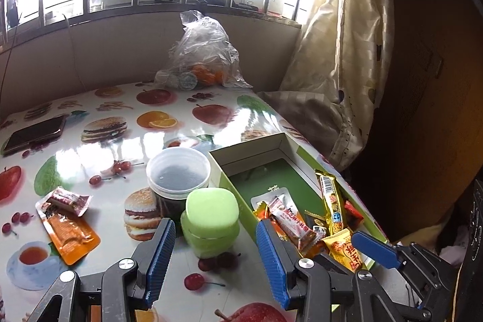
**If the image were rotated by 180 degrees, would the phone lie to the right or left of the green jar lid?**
Right.

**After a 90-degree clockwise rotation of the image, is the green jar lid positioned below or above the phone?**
Below.

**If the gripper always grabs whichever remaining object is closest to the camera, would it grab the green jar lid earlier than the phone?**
Yes.

